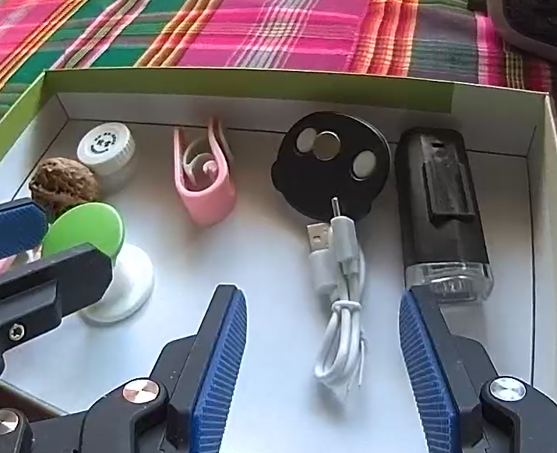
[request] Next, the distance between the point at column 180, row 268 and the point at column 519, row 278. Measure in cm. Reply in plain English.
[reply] My estimate is 12.3cm.
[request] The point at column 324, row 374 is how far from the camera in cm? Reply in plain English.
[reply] Roughly 14.3cm from the viewpoint.
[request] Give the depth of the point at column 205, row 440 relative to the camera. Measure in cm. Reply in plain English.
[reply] Roughly 7.8cm.
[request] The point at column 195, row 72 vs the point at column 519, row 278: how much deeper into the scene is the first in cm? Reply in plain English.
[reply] Approximately 4.4cm.
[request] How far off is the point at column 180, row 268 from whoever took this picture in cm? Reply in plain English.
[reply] The camera is 17.9cm from the point at column 180, row 268.
